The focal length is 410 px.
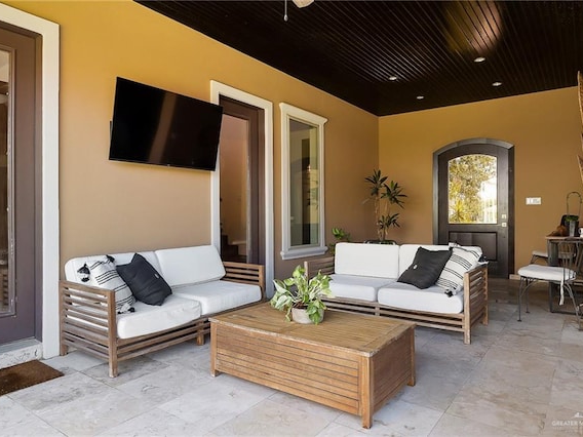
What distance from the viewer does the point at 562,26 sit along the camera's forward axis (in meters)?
4.42

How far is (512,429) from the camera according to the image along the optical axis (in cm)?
213

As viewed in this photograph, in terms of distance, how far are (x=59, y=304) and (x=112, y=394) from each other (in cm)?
111

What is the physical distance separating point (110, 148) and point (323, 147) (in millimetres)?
3668

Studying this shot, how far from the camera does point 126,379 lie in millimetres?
2783

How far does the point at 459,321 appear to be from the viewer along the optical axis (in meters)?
3.59

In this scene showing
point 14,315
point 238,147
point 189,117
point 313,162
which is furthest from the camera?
point 313,162

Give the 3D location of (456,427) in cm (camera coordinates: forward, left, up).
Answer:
(215, -86, -109)

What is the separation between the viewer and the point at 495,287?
621 centimetres

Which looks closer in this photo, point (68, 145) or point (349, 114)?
point (68, 145)

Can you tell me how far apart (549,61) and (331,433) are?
18.5 ft

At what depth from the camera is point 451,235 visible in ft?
25.2

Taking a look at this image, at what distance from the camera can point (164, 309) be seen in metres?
3.12

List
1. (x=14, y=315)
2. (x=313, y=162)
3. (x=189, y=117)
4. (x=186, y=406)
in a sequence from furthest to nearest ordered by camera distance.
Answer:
1. (x=313, y=162)
2. (x=189, y=117)
3. (x=14, y=315)
4. (x=186, y=406)

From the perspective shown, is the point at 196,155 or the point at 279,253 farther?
the point at 279,253

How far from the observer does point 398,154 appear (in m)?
8.14

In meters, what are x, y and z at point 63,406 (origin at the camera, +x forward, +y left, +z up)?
(2.37, 1.34, -1.11)

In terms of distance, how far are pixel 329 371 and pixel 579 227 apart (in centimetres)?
573

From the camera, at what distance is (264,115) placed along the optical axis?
17.7ft

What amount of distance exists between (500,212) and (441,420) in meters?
5.85

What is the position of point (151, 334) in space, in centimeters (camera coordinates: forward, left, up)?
(305, 106, -88)

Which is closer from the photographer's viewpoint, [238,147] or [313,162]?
[238,147]

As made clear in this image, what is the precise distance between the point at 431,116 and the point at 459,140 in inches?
28.1
